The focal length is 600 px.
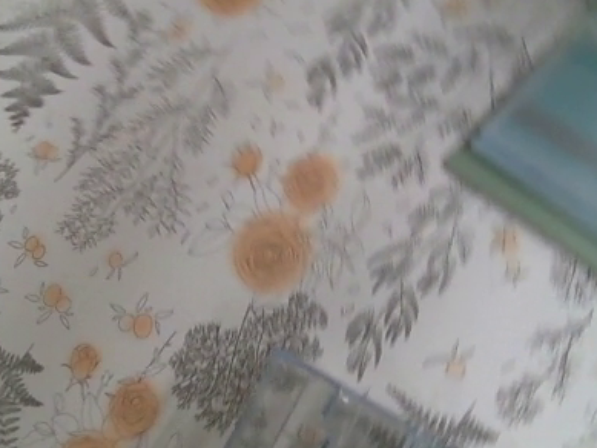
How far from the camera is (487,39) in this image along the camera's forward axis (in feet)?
1.05

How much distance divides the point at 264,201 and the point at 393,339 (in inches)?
3.82

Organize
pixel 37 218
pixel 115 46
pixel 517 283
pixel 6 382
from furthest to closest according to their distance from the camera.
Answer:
pixel 115 46, pixel 37 218, pixel 6 382, pixel 517 283

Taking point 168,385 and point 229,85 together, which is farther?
point 229,85

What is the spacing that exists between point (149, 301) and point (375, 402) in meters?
0.13

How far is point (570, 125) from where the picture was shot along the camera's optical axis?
286mm

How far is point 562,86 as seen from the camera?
11.53 inches

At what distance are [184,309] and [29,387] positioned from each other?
9.9 centimetres

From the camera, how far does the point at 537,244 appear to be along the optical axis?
0.28 metres

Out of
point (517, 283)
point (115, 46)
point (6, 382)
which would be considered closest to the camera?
point (517, 283)

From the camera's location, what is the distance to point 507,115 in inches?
11.63

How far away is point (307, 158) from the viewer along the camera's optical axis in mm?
319

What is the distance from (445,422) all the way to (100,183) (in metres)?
0.23

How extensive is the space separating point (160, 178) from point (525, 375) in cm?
21.0

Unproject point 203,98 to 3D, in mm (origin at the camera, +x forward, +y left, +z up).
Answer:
(346, 55, 72)

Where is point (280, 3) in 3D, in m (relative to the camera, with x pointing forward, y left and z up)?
(0.355, 0.012, 0.127)

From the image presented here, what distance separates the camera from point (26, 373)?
1.025 ft

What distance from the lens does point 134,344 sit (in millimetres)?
305

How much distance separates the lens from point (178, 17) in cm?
36.9

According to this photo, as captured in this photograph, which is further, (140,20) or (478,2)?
(140,20)

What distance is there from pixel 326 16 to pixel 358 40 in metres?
0.03

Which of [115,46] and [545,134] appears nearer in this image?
[545,134]

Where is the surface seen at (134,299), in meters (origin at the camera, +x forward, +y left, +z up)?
(0.313, 0.089, -0.041)
